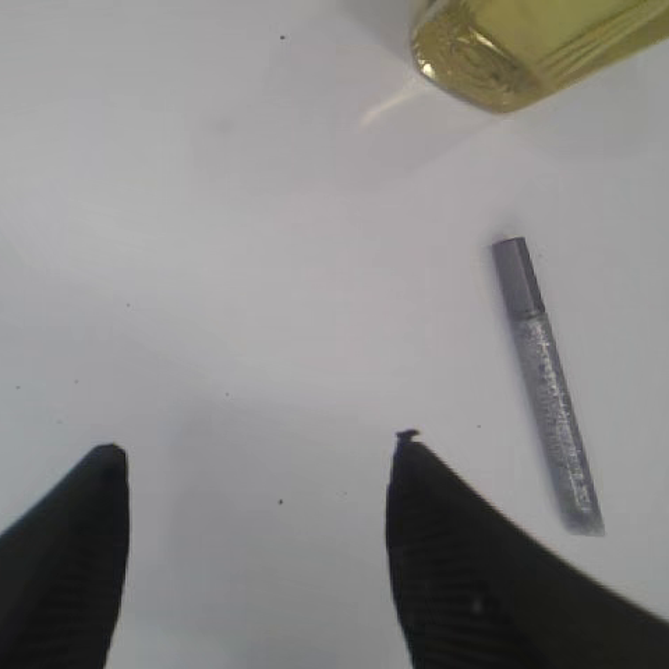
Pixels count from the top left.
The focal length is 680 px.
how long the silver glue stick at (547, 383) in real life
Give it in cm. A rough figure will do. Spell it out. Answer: twelve centimetres
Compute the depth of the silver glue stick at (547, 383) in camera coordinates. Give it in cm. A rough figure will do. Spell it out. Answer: twenty-eight centimetres
